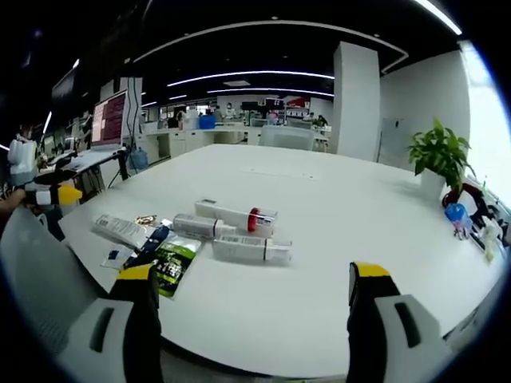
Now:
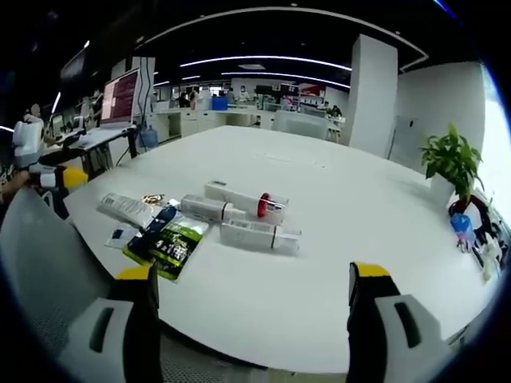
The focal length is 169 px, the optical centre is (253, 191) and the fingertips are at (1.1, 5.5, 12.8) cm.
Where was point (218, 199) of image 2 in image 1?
[209, 216]
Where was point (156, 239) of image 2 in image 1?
[151, 259]
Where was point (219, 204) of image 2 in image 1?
[210, 221]
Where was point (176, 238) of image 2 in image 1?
[171, 256]
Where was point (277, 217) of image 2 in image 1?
[267, 230]
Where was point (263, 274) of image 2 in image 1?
[257, 285]
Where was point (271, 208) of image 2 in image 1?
[260, 222]
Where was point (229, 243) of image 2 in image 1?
[222, 258]
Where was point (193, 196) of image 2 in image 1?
[184, 215]
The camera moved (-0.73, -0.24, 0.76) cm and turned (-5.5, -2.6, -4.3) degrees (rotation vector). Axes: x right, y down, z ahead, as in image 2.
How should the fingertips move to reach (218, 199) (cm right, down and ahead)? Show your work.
In image 1: (209, 216)
Lens distortion: small
With the camera's turn undone = (209, 216) rotated by (5.5, 2.6, 4.3) degrees = (216, 196)
Disparity in y = 196 - 199 = -3 px, too small to triangulate
Depth by eye ≈ 31.5 cm
Right of the camera ≈ -6.7 cm
Down from the camera ≈ 1.5 cm
Offset = (right, down, depth) - fingertips = (-6.7, 1.5, 31.5) - (1.1, 5.5, 12.8) = (-7.8, -4.0, 18.7) cm
Between the fingers? no
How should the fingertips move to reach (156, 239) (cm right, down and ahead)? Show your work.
In image 1: (151, 259)
Lens distortion: too large to triangulate
Depth by eye ≈ 22.7 cm
Right of the camera ≈ -15.5 cm
Down from the camera ≈ 7.7 cm
Offset = (right, down, depth) - fingertips = (-15.5, 7.7, 22.7) - (1.1, 5.5, 12.8) = (-16.6, 2.2, 9.9) cm
Between the fingers? no
